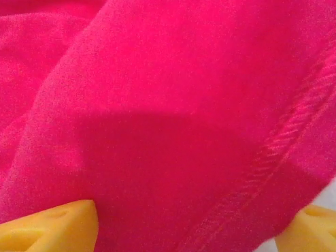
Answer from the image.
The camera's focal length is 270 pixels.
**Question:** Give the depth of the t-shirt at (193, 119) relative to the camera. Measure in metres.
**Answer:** 0.084

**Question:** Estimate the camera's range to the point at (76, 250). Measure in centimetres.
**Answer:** 8.2

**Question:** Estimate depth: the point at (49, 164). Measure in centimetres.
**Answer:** 9.7

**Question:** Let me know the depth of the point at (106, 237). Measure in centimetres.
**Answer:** 10.4

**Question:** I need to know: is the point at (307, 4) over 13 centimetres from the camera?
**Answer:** no

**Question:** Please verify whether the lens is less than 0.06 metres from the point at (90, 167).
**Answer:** no

